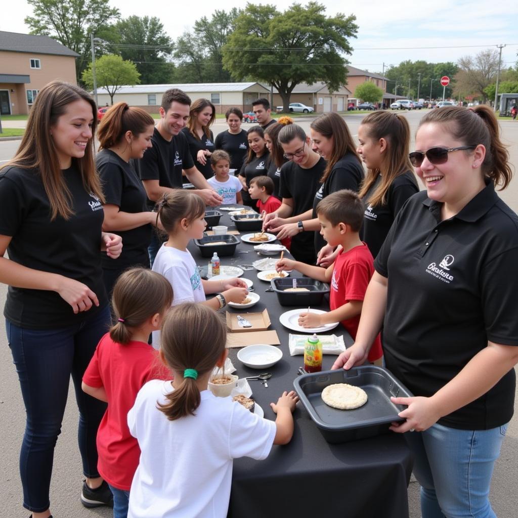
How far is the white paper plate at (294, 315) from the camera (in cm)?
256.8
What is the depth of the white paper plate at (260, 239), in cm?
454.3
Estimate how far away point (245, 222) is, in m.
4.992
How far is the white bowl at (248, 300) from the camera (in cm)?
284.8
